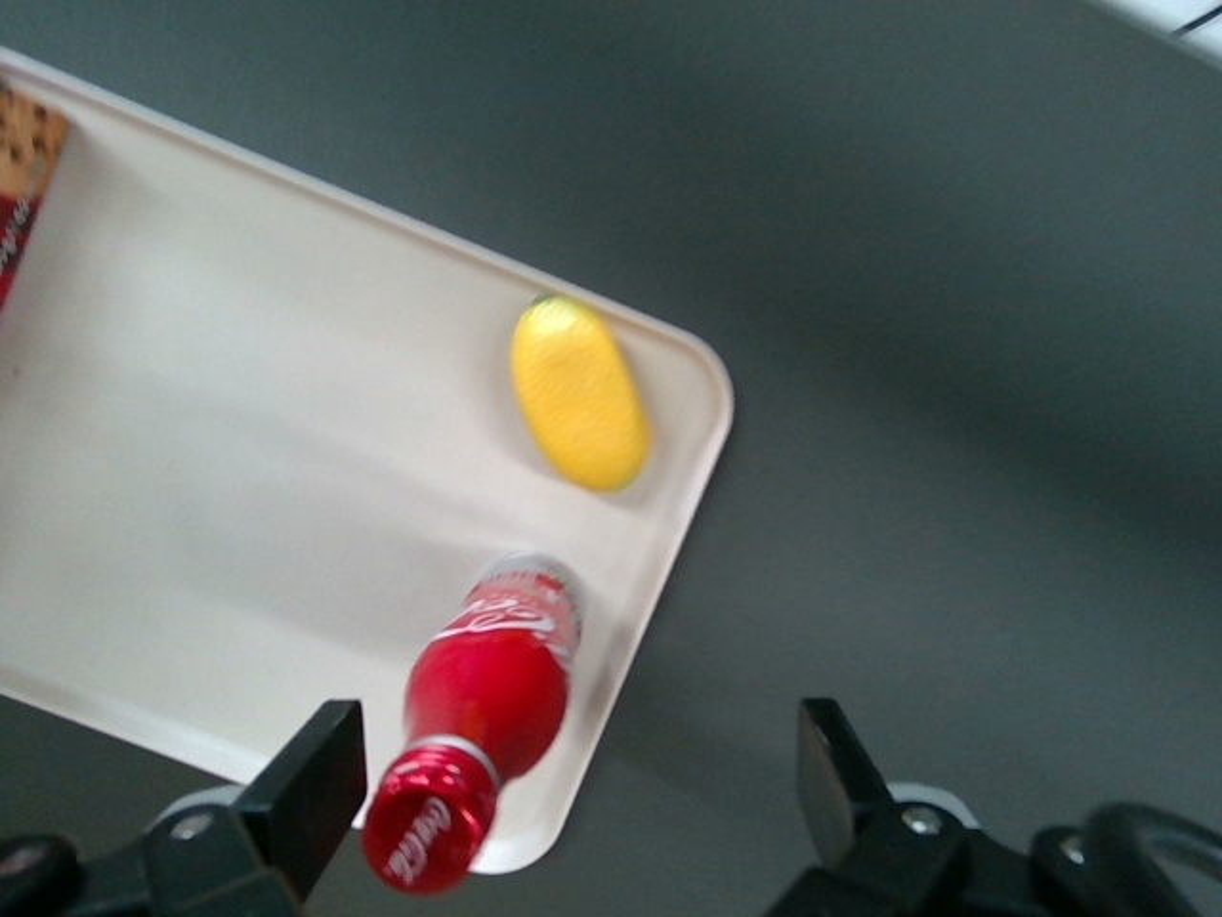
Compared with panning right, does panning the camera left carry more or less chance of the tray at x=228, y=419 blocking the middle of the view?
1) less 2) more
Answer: 2
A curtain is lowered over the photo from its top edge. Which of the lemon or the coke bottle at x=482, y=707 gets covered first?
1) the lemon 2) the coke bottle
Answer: 1
